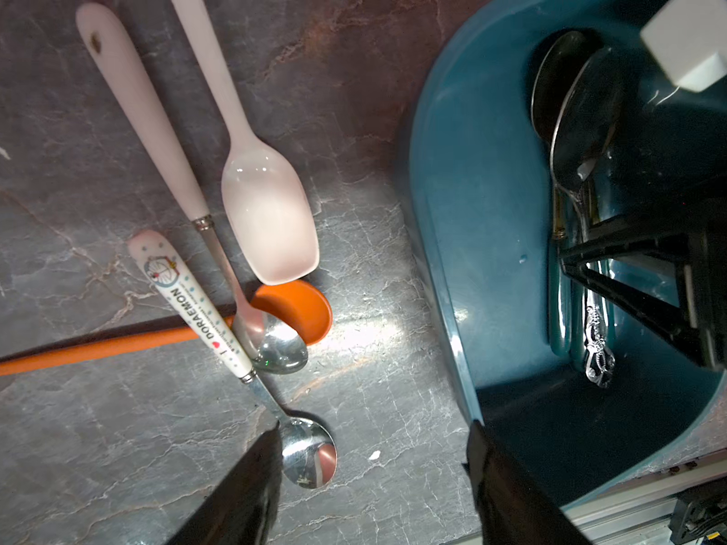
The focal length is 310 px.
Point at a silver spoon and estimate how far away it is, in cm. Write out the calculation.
Position in the image: (309, 445)
Endpoints: (149, 230), (327, 482)
Apparent size = sqrt((327 - 149)^2 + (482 - 230)^2) = 309 px
True size ≈ 17.0 cm
Depth = focal length * true size / apparent size = 310 * 17.0 / 309 = 17.1 cm
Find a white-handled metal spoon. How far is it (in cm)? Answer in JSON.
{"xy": [272, 343], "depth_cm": 16.6}
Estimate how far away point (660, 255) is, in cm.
13.4
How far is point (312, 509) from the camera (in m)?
0.222
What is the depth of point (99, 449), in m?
0.172
